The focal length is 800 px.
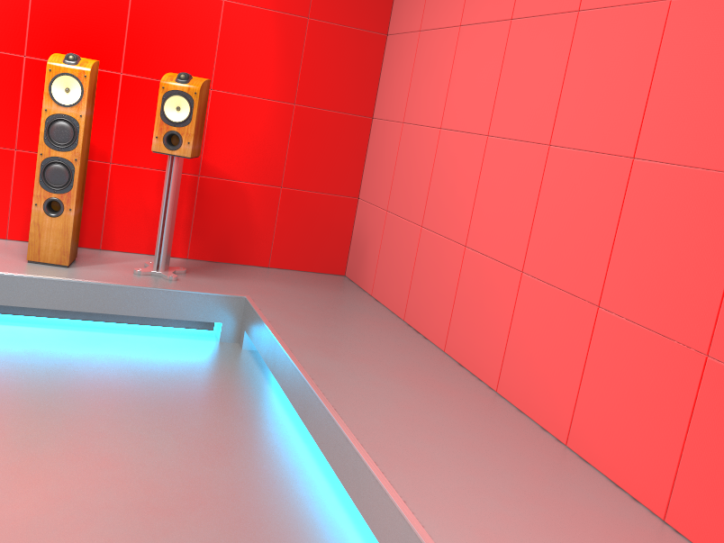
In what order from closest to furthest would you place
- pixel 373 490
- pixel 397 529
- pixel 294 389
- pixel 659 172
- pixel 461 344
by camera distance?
pixel 397 529, pixel 373 490, pixel 659 172, pixel 294 389, pixel 461 344

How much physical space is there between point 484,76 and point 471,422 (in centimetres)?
162

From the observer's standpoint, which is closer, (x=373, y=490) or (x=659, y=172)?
(x=373, y=490)

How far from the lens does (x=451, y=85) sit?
154 inches

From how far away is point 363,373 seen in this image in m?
3.17

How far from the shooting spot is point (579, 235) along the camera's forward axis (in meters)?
2.83

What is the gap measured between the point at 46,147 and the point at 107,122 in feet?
1.98

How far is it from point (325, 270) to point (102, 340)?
5.40 feet

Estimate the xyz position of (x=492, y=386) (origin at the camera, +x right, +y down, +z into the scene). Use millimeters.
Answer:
(529, 469, 3274)

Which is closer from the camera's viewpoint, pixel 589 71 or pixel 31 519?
pixel 31 519

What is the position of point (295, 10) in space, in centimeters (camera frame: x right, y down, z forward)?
(-38, -151, 459)

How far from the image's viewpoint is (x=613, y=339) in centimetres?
260

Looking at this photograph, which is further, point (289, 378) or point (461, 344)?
point (461, 344)

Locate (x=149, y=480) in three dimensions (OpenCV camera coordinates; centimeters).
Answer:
(-67, 66, 252)

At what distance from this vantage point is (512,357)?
3.15 metres

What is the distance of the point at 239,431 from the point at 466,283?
1211 millimetres

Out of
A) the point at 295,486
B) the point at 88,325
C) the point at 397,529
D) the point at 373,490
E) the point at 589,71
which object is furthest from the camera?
the point at 88,325

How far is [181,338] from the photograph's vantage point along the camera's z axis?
4.02 metres

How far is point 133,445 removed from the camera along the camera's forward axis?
108 inches

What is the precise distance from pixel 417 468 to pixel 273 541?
1.53 feet

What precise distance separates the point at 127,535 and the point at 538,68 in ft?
7.46

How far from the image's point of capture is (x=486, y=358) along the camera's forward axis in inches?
131

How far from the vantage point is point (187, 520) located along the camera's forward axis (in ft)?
7.63
